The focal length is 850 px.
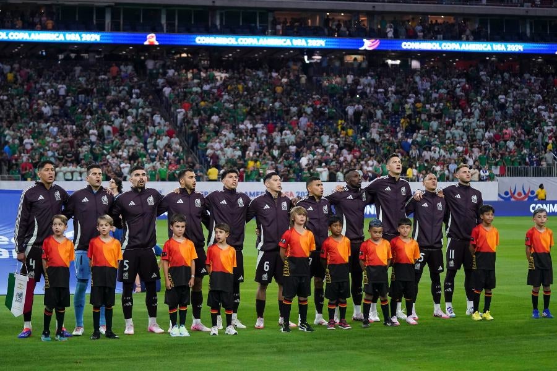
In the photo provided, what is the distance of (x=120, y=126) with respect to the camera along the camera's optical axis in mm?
42875

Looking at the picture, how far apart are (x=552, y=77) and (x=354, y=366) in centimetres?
5145

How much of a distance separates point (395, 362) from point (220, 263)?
126 inches

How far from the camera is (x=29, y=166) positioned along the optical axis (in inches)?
1449

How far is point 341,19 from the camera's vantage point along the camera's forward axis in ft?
186

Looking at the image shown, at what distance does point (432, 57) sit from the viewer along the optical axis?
59719mm

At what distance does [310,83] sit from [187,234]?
41412 mm

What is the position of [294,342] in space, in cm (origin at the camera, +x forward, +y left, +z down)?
(1209, -23, 225)

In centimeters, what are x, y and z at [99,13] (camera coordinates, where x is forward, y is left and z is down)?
(5181, 1094, -1053)

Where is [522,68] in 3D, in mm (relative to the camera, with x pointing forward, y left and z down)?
(59938, -17310, -8271)

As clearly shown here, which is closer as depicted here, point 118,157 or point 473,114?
point 118,157

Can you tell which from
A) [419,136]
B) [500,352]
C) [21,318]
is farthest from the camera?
[419,136]

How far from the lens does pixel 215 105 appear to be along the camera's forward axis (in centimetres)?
4650

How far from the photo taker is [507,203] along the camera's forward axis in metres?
40.9

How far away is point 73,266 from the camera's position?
16.9 meters

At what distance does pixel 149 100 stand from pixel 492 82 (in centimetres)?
2299

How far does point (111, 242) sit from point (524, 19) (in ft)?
172

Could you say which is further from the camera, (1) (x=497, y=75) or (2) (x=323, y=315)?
(1) (x=497, y=75)

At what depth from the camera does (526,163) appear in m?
45.5

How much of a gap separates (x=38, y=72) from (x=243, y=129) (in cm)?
1290

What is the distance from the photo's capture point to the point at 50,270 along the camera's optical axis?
12180 millimetres

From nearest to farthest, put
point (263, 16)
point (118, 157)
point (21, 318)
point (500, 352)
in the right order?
1. point (500, 352)
2. point (21, 318)
3. point (118, 157)
4. point (263, 16)
